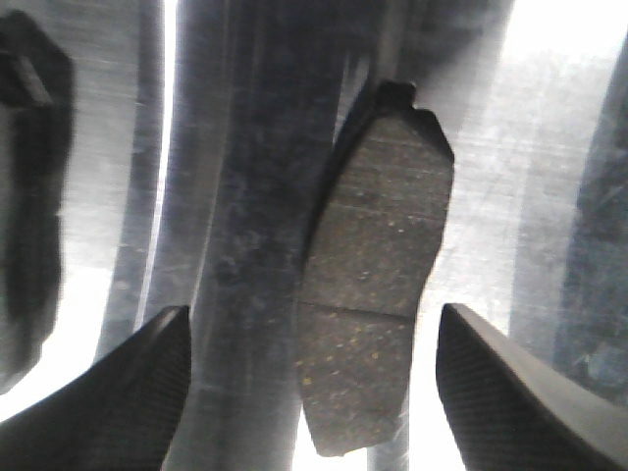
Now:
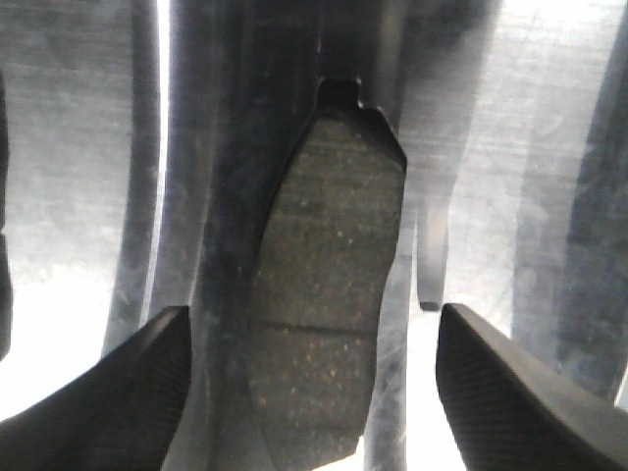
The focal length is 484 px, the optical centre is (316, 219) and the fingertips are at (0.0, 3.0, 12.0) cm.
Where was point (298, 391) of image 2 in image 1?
[341, 373]
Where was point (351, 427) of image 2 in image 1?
[389, 410]
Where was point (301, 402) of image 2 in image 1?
[343, 384]
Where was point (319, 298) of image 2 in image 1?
[367, 284]
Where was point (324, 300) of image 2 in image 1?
[372, 286]
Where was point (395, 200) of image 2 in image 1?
[446, 194]
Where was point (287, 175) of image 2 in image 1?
[346, 167]
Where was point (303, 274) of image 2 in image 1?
[354, 260]
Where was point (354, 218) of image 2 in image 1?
[406, 209]
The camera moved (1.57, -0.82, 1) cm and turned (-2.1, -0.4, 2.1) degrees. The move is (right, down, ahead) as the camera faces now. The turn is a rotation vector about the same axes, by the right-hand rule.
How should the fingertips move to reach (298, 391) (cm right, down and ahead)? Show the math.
Same point in image 1: (341, 373)
Lens distortion: small
With the camera's turn undone = (341, 373) rotated by (2.1, 0.4, -2.1) degrees = (349, 353)
Shift in x = 349 - 298 = 51 px
Pixels from centre = 349 - 316 = 33 px
Depth = (focal length * move right - pixels from centre * move ahead) / shift = (484 * 1.57 - 33 * 1) / 51 = (759.88 - 33) / 51 = 726.88 / 51 = 14.3 cm
Right of the camera = (x - centre x) * depth / focal length = (298 - 316) * 14.3 / 484 = -0.5 cm
Down from the camera = (y - centre y) * depth / focal length = (391 - 219) * 14.3 / 484 = 5.1 cm
From the fingertips = (right, down, depth) - fingertips = (-0.5, 5.1, 14.3) - (0.0, 3.0, 12.0) = (-0.5, 2.1, 2.3) cm
Between the fingers? no
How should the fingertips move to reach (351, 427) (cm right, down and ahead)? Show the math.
Same point in image 1: (389, 410)
Lens distortion: small
With the camera's turn undone = (389, 410) rotated by (2.1, 0.4, -2.1) degrees = (398, 387)
Shift in x = 398 - 351 = 47 px
Pixels from centre = 398 - 316 = 82 px
Depth = (focal length * move right - pixels from centre * move ahead) / shift = (484 * 1.57 - 82 * 1) / 47 = (759.88 - 82) / 47 = 677.88 / 47 = 14.4 cm
Right of the camera = (x - centre x) * depth / focal length = (351 - 316) * 14.4 / 484 = 1.0 cm
Down from the camera = (y - centre y) * depth / focal length = (427 - 219) * 14.4 / 484 = 6.2 cm
From the fingertips = (right, down, depth) - fingertips = (1.0, 6.2, 14.4) - (0.0, 3.0, 12.0) = (1.0, 3.2, 2.4) cm
Between the fingers? no
